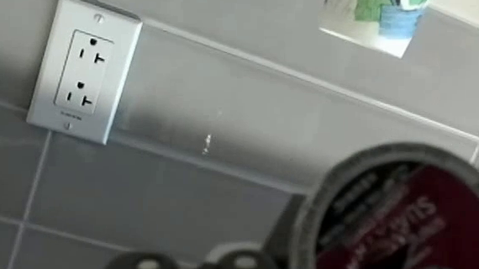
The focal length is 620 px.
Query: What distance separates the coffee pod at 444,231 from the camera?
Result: ~13.6 centimeters
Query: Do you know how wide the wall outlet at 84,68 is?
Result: ~6.9 centimeters
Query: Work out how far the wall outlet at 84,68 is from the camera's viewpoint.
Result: ~52.6 centimeters
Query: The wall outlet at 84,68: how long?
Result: ~11.6 centimeters
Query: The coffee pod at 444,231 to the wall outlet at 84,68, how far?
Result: ~44.4 centimeters
